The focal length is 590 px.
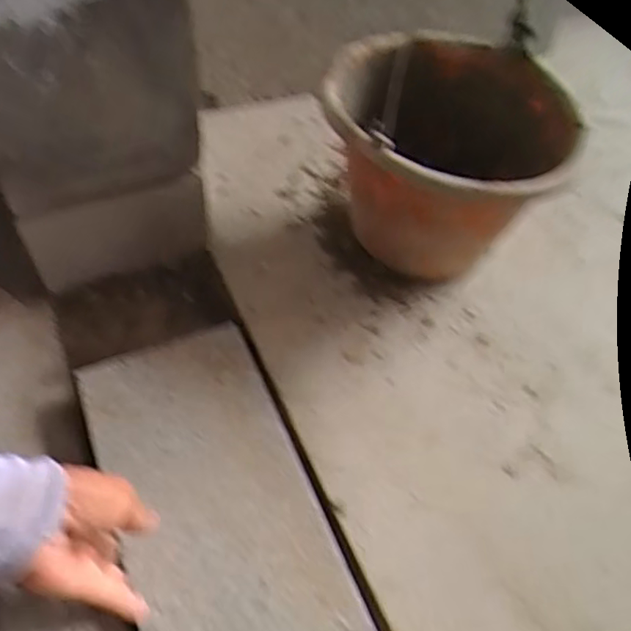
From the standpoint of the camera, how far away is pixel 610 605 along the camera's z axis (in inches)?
17.82

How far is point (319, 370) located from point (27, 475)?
0.915 feet

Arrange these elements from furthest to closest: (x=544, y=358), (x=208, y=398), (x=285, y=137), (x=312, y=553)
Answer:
(x=285, y=137), (x=544, y=358), (x=208, y=398), (x=312, y=553)

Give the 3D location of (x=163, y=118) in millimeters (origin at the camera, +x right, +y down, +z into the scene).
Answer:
(-127, -164, 491)

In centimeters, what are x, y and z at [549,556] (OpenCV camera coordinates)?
(18.9, 19.4, 47.4)

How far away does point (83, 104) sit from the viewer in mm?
454

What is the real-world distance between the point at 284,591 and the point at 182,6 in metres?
0.437

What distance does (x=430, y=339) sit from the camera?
1.945 feet

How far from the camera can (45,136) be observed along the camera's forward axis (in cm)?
45.7

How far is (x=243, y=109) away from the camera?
78.1 cm

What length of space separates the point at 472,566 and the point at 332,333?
242mm

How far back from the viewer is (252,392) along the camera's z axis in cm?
51.9

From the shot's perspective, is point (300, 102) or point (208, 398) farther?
point (300, 102)

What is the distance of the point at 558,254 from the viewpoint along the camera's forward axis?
0.664 meters

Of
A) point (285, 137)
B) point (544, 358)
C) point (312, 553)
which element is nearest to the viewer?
point (312, 553)

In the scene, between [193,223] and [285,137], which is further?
[285,137]

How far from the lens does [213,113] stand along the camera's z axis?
2.605 feet

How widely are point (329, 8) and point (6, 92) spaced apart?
538mm

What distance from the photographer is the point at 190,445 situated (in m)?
0.492

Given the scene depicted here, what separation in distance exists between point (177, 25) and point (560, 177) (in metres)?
0.331

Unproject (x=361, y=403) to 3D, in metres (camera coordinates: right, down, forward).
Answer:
(0.042, 0.081, 0.540)

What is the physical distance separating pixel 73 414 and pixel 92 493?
0.185m

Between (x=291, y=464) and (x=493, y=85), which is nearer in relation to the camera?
(x=291, y=464)
